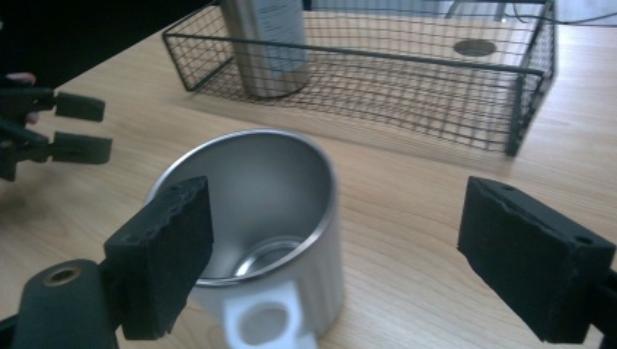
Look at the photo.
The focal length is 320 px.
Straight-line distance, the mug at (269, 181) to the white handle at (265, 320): 3.5 inches.
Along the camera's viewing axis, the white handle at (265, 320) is 4.8 inches out.
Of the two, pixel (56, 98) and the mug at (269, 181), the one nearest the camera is the mug at (269, 181).
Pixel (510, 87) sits 12.8 inches from the camera.
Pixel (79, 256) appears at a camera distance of 9.9 inches.
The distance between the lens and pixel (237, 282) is 4.3 inches.
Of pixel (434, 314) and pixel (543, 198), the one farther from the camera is pixel (543, 198).
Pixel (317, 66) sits 16.5 inches from the camera.
